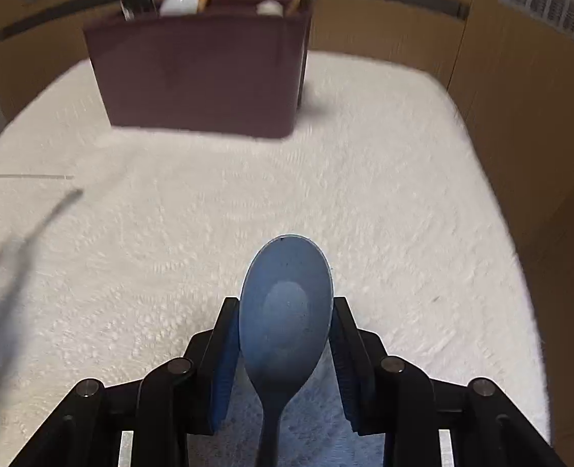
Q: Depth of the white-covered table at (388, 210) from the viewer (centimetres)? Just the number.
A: 20.1
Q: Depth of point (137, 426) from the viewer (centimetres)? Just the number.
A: 5.3
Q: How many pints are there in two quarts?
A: Four pints
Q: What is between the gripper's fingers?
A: A spoon
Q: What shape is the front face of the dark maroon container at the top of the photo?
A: Roughly rectangular
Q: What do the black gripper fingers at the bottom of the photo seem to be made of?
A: They seem to be made of black plastic.
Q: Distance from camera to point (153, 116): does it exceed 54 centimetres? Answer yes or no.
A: no
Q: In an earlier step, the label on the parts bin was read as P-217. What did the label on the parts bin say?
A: The label on the parts bin said P-217.
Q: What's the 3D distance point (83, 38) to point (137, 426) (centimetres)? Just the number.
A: 58.5
